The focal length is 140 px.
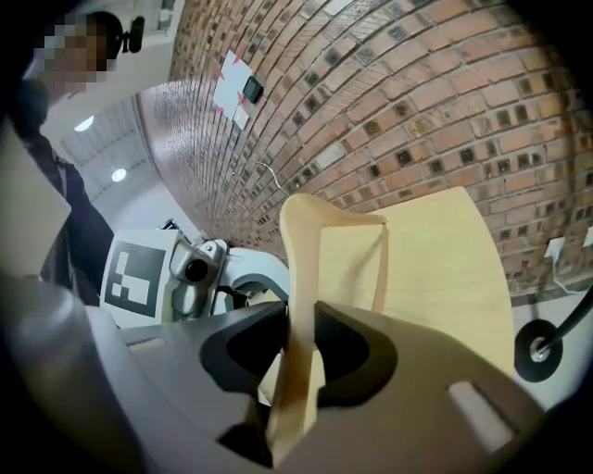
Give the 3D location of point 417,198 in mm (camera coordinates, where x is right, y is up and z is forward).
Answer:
(381, 118, 365)

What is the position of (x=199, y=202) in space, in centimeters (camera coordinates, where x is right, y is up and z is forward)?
(-173.4, 58.2, 214.3)

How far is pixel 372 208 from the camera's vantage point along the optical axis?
1.637ft

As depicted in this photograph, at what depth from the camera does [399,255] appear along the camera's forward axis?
0.859 ft

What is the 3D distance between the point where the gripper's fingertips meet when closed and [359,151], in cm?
47.7

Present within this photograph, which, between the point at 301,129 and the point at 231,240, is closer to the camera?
the point at 301,129

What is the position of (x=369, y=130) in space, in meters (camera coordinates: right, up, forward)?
(0.209, 0.311, 0.332)

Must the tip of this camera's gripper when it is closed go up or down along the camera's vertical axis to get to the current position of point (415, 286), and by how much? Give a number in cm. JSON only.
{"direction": "down", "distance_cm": 3.5}

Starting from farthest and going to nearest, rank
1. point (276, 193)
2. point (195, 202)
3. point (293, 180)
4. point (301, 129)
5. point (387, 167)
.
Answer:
point (195, 202) → point (276, 193) → point (293, 180) → point (301, 129) → point (387, 167)

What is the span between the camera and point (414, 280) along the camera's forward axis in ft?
0.654

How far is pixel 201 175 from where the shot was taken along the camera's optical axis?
4.275 ft

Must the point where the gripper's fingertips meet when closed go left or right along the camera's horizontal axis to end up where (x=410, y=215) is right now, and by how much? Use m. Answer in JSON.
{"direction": "right", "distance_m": 0.323}

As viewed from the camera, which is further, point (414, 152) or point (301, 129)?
point (301, 129)

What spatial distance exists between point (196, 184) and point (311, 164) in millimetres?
1854

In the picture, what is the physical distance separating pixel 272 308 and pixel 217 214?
215.1 centimetres

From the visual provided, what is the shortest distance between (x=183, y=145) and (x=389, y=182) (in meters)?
1.870

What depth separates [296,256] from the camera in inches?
4.50

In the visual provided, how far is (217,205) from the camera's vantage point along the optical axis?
5.256ft

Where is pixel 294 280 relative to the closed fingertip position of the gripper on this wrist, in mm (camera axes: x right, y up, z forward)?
(4, 17, 1)

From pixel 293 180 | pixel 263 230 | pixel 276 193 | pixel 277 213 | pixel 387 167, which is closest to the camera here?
pixel 387 167

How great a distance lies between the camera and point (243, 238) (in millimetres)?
1824

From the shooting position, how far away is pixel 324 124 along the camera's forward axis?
0.393 metres

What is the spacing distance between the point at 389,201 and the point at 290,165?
436 mm

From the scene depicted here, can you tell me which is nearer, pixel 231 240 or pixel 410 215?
pixel 410 215

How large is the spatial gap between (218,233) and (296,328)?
3.269 meters

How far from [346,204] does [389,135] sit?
0.302 meters

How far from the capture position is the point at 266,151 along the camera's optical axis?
615 millimetres
